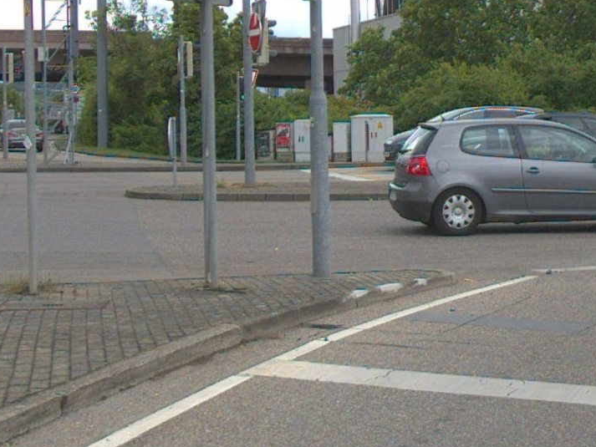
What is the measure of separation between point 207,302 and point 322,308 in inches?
37.1

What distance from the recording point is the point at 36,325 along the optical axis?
9175 millimetres

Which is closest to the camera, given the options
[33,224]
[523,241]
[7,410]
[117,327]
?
[7,410]

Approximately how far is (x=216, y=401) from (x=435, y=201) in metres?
10.2

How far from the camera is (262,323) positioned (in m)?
9.15

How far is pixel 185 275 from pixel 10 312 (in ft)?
12.2

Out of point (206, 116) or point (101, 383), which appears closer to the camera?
point (101, 383)

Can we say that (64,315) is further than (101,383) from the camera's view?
Yes

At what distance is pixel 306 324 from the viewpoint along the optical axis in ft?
32.2

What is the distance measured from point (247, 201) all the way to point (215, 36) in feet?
113

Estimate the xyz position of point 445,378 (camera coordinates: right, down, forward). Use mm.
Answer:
(852, 849, 7818)

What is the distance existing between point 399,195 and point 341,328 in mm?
7628

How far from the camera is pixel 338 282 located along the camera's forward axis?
38.8ft

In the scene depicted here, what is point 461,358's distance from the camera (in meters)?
8.39

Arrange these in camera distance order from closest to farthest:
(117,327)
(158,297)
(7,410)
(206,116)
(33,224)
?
1. (7,410)
2. (117,327)
3. (158,297)
4. (33,224)
5. (206,116)

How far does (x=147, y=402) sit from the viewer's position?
23.5 ft

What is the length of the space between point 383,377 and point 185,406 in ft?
4.20

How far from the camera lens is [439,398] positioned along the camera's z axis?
24.0 feet

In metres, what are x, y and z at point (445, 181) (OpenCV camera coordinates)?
(1.87, -0.51, 17.14)

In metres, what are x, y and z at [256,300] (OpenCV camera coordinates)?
(-0.31, 0.55, 10.29)

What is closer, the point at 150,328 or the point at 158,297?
the point at 150,328

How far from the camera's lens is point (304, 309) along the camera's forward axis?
9.82m

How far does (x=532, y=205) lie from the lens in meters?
17.3
